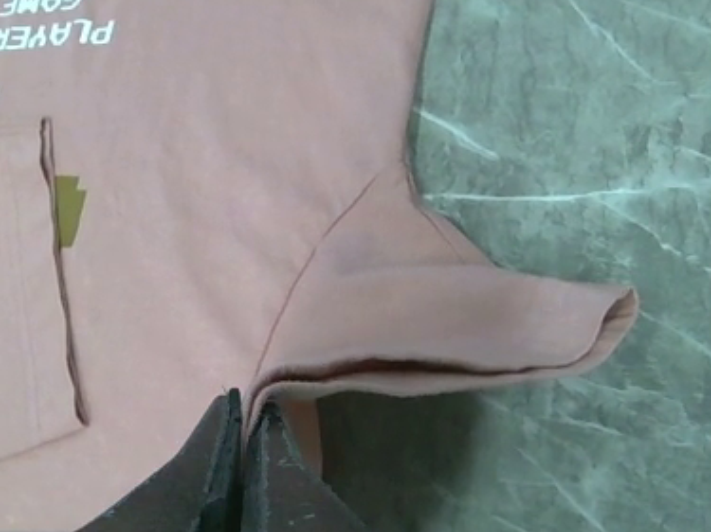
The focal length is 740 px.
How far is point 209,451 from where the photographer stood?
4.26 inches

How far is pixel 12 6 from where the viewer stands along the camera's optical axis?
39.2 centimetres

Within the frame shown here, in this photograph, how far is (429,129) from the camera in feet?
1.012

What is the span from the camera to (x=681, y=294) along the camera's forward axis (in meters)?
0.265

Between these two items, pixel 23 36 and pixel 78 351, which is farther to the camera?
pixel 23 36

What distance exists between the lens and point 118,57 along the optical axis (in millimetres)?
361

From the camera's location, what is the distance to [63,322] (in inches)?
12.61

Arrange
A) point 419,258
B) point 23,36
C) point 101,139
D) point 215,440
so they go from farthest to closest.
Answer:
point 23,36
point 101,139
point 419,258
point 215,440

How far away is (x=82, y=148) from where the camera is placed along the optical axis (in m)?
0.349

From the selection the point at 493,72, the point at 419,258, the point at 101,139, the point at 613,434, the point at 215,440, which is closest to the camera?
the point at 215,440

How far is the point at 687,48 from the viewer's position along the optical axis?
0.958 feet

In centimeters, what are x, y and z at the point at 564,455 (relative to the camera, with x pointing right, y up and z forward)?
(7.1, -6.5, 25.7)

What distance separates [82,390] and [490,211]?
0.609ft

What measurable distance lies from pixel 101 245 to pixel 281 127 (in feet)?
0.318

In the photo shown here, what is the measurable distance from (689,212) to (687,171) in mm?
16

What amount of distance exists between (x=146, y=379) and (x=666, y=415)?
0.198 m

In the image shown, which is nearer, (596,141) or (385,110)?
(596,141)

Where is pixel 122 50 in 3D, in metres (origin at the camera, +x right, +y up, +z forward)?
(-0.114, 0.105, 0.362)

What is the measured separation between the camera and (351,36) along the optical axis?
33.2 centimetres

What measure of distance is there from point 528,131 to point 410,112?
4.8cm

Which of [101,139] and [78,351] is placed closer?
[78,351]

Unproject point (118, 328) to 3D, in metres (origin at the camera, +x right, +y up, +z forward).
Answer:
(-0.104, -0.027, 0.315)

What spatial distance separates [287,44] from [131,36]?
83 mm
